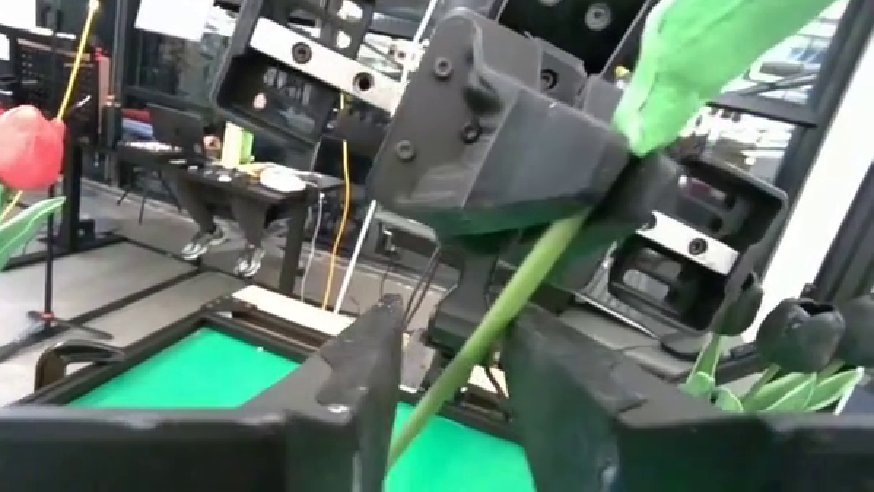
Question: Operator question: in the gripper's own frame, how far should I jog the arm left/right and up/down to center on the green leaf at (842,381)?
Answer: Right by 27.4 cm and down by 14.2 cm.

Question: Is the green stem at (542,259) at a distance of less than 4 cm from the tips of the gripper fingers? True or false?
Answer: True.

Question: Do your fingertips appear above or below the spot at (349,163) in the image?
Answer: Below.

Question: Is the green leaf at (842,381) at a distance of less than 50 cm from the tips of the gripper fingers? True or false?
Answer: True.

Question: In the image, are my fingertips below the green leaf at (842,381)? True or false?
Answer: False.

